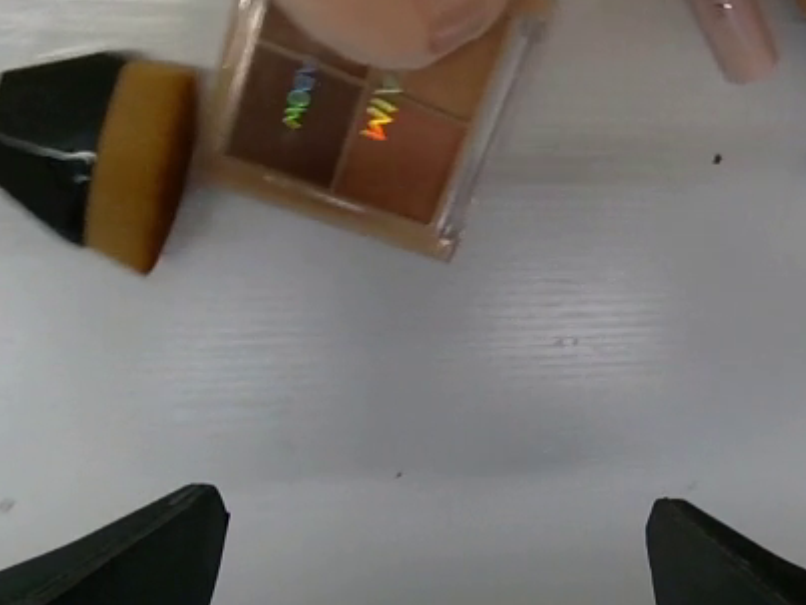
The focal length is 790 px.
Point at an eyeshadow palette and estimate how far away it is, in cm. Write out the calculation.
Position in the image: (367, 151)
Endpoints: (229, 38), (495, 127)
Span in the image = √((495 - 229)² + (127 - 38)²) = 280 px
Actual span ≈ 6.6 cm
Depth = focal length × actual span / span in the image = 790 × 6.6 / 280 = 18.6 cm
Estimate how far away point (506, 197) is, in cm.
20.9
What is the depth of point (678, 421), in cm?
25.9
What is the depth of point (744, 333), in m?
0.248
